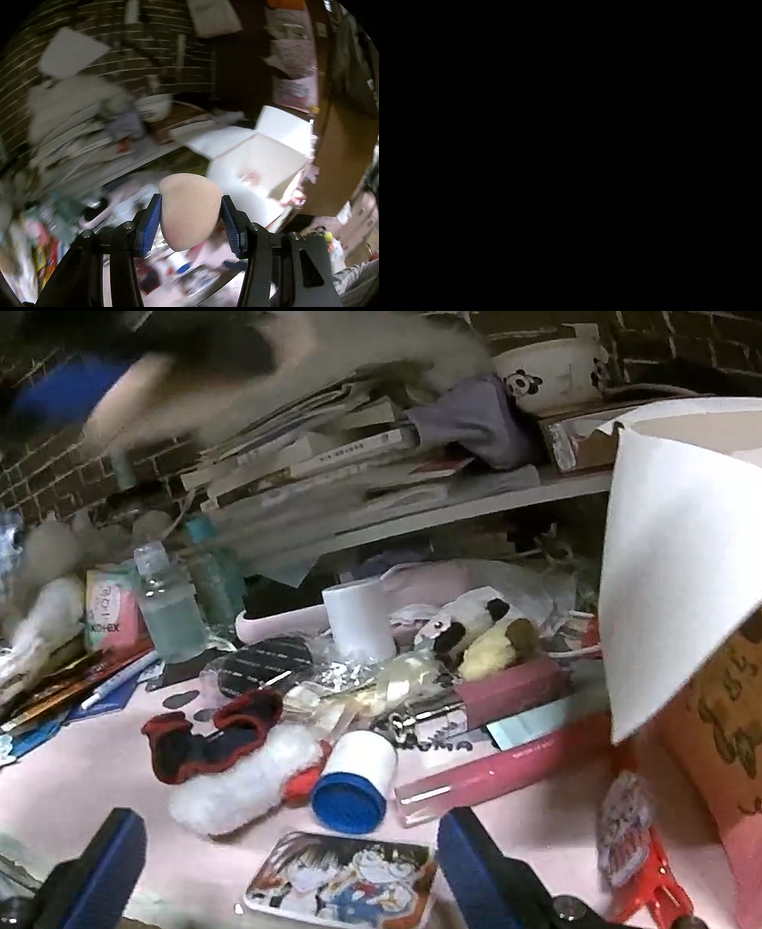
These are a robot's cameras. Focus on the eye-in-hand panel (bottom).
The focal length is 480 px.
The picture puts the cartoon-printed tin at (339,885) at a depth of 145 mm.
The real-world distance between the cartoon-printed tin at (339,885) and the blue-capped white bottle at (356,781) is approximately 40 mm.
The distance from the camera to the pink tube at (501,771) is 180 mm.
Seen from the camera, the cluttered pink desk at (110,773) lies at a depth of 243 mm.
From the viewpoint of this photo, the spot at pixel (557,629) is 316 mm away.
